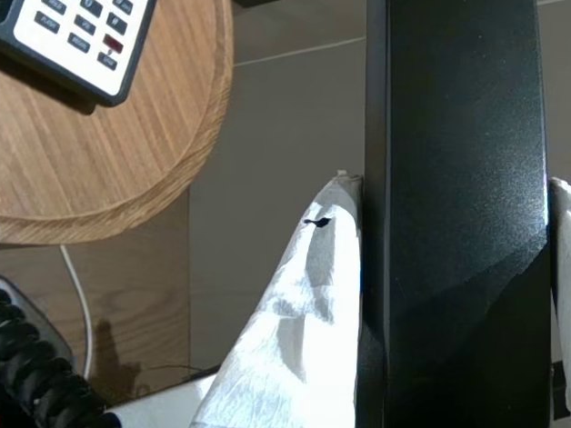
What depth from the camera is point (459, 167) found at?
9.6 centimetres

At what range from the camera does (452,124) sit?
0.10 metres

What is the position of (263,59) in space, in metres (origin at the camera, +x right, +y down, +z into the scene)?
(-0.040, -0.330, 1.301)

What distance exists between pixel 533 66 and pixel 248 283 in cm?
123.2

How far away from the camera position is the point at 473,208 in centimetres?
9.4

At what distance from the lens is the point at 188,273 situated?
141.1cm

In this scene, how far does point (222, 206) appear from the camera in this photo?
137.3 centimetres

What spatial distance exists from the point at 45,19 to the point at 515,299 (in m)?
0.37

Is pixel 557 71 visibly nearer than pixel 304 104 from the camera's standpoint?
Yes

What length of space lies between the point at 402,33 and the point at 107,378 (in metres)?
1.23

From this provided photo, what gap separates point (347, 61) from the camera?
123.1cm

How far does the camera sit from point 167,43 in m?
0.54

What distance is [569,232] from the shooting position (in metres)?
0.09

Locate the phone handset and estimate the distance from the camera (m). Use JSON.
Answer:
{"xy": [455, 118], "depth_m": 0.097}

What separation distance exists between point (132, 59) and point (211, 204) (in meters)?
0.95

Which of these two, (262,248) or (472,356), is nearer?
(472,356)

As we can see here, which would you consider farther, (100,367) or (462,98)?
(100,367)

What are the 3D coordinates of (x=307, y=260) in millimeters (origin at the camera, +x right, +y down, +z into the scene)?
(4, 7, 90)
